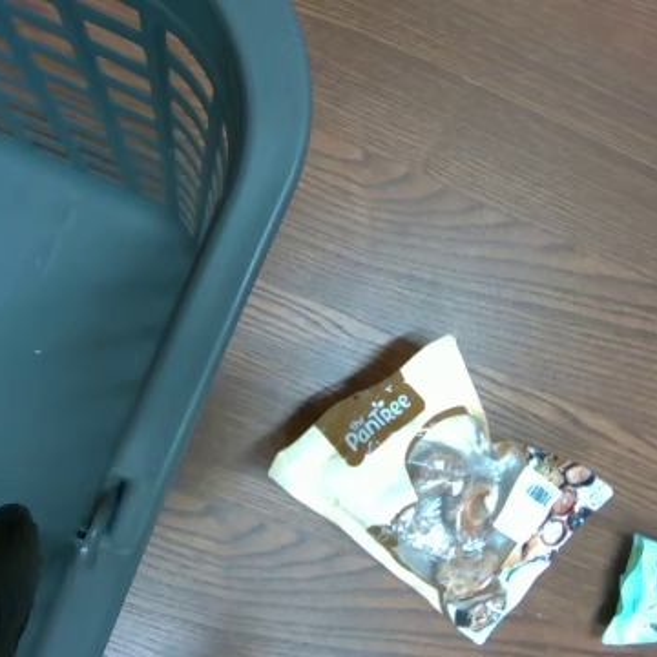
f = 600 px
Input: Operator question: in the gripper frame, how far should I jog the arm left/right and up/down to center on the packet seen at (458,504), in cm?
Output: Right 8.2 centimeters, then down 22.0 centimeters.
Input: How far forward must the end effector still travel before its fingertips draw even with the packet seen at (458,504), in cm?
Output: 24.9 centimeters.
